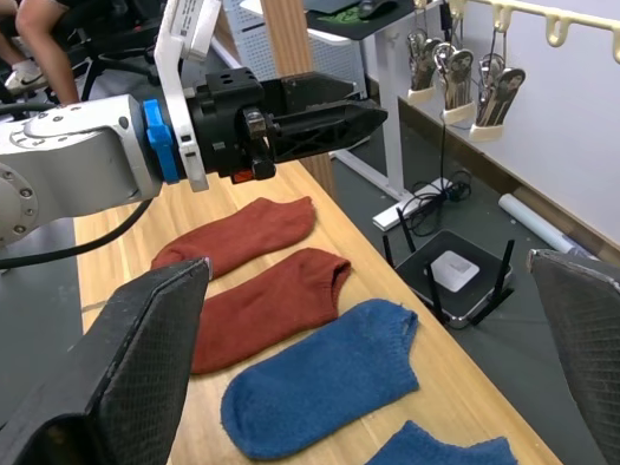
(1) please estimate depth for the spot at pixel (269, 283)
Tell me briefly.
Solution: 47.1 cm, roughly.
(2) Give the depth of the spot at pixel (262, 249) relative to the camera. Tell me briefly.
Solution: Close to 51.8 cm.
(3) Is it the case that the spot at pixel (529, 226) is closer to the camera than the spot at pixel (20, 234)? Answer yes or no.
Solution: no
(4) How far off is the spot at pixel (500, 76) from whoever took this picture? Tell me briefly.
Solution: Around 26.0 cm.
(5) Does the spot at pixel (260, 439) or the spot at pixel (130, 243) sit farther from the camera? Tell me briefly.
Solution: The spot at pixel (130, 243), by depth.
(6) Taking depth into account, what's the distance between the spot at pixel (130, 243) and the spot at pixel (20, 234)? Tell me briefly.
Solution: Roughly 31.4 cm in a straight line.
